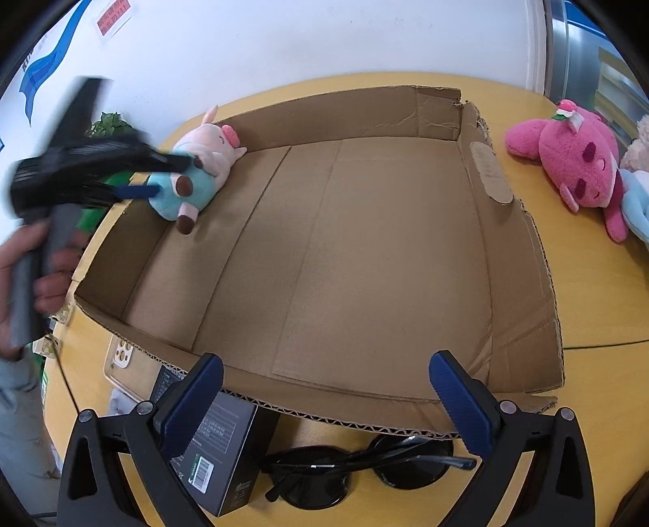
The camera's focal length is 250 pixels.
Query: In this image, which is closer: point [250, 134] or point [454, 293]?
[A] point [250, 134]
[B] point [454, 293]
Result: B
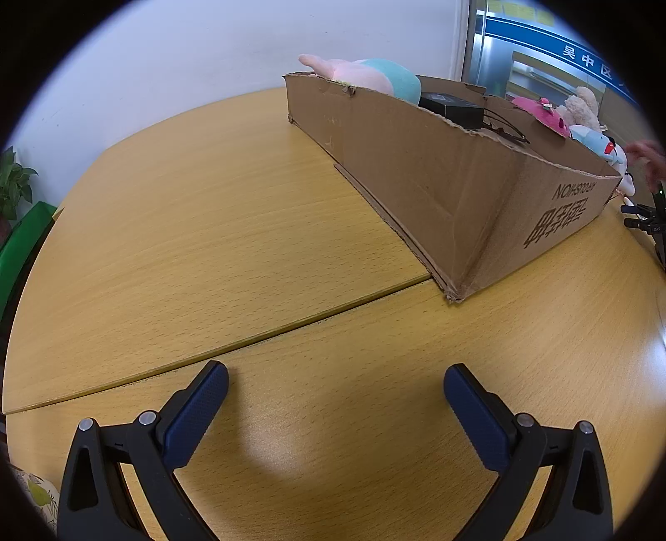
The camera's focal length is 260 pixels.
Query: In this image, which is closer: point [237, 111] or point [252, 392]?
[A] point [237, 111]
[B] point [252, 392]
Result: B
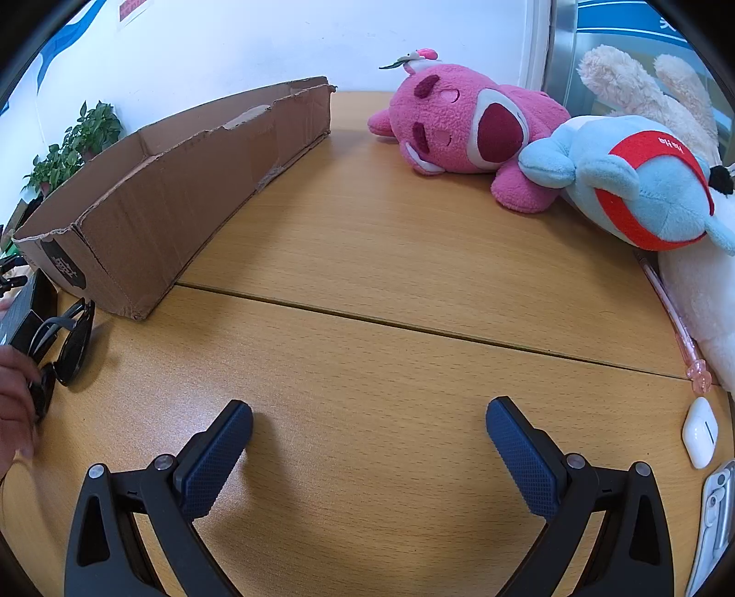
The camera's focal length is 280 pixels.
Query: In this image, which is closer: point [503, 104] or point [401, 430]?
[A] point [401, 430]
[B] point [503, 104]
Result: A
